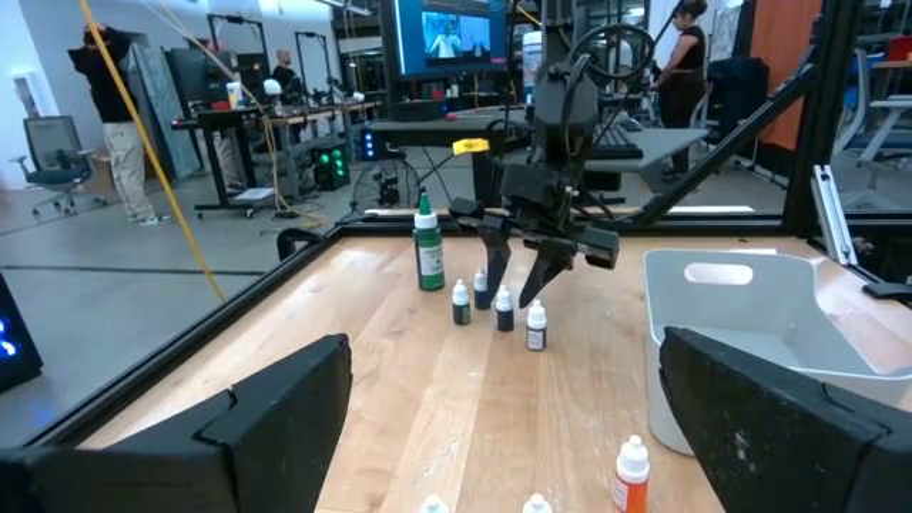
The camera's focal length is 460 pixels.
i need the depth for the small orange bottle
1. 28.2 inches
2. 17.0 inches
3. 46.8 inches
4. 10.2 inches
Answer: 4. 10.2 inches
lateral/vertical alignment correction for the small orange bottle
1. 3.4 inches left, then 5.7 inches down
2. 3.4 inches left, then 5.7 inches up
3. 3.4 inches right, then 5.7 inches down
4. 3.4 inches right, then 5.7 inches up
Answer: 3. 3.4 inches right, then 5.7 inches down
